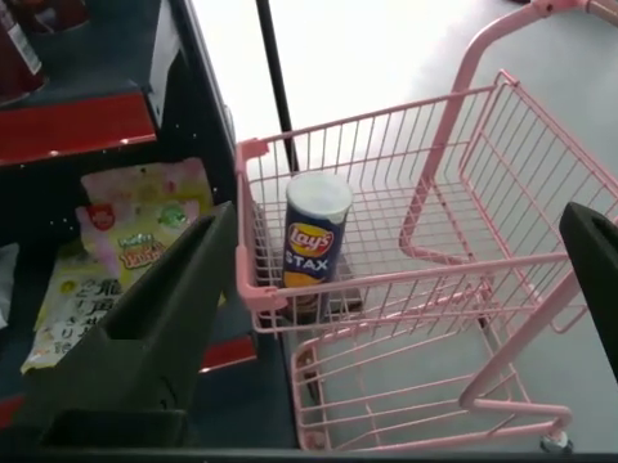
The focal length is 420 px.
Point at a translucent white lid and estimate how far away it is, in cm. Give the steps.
Location: (318, 190)
Endpoints: (287, 183), (351, 205)
Apparent size = sqrt((351 - 287)^2 + (205 - 183)^2) = 68 px
Actual size: about 6.9 cm
Depth = focal length * actual size / apparent size = 420 * 6.9 / 68 = 42.6 cm
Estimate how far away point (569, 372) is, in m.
1.160
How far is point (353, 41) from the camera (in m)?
2.536
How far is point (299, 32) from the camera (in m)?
2.593
